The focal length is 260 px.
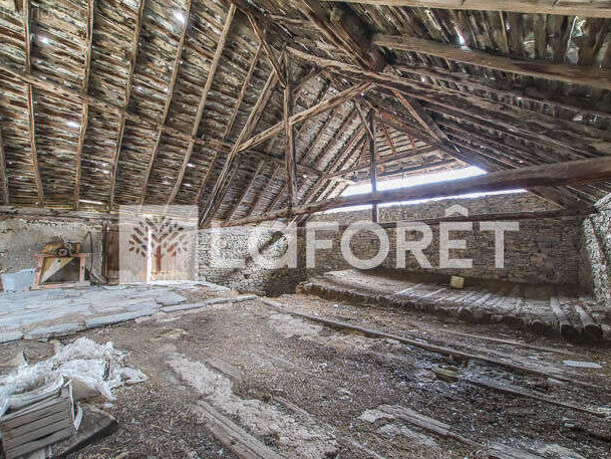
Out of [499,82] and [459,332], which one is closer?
[499,82]

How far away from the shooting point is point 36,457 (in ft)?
4.84

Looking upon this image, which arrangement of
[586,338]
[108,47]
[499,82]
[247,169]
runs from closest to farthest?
[499,82]
[586,338]
[108,47]
[247,169]

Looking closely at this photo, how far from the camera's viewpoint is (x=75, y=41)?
15.7ft

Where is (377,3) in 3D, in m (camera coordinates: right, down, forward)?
(0.60, -1.82, 2.21)

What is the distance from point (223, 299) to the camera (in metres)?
5.51

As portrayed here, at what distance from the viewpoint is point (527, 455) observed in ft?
4.59

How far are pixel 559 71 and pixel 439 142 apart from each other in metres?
2.99

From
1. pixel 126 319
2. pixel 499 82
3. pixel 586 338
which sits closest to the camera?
pixel 499 82

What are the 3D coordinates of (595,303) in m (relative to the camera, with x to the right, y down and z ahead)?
(4.72, 1.22, 3.89)

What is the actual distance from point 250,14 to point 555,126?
15.3 ft

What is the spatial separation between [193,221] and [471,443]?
30.4ft

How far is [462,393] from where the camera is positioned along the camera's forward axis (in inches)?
83.1

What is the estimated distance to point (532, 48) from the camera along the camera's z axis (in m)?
1.98

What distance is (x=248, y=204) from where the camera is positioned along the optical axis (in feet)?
29.8

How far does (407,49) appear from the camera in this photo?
105 inches

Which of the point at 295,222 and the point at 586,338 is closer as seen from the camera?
the point at 586,338

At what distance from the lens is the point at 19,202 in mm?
7312

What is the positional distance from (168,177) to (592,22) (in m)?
8.24

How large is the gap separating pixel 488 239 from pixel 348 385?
6210 mm

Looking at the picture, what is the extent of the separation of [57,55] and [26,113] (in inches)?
59.8

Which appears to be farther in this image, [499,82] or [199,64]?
[199,64]

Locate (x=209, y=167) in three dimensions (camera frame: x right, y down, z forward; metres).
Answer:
(-2.65, -1.69, 7.56)
